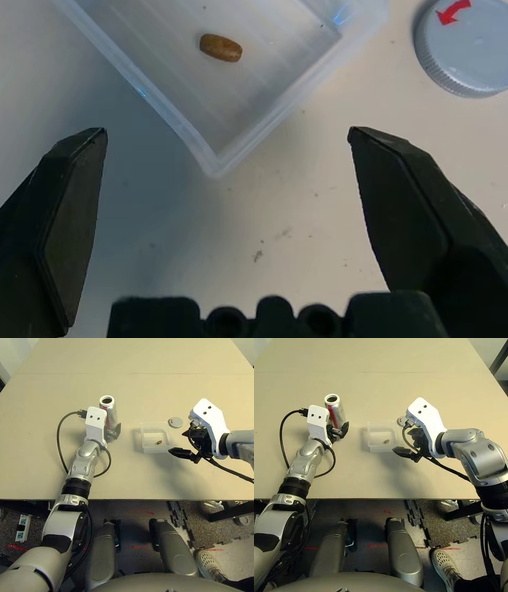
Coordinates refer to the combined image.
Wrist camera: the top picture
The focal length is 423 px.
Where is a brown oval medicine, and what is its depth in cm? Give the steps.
Location: (221, 49)
Edge pixels: (200, 41), (241, 55)
Span in pixels = √((241 − 200)² + (55 − 41)²) = 43 px
Physical span ≈ 1.9 cm
Depth = focal length × physical span ÷ span in pixels = 423 × 1.9 ÷ 43 = 18.7 cm
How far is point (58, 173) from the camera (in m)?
0.096
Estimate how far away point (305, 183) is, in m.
0.180
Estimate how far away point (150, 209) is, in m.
0.176
